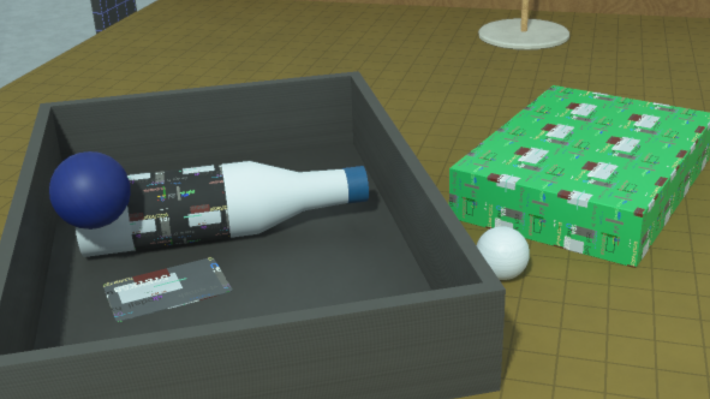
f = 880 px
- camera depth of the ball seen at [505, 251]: 63.4 cm
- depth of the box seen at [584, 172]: 70.7 cm
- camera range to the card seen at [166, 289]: 65.6 cm
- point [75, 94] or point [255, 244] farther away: point [75, 94]
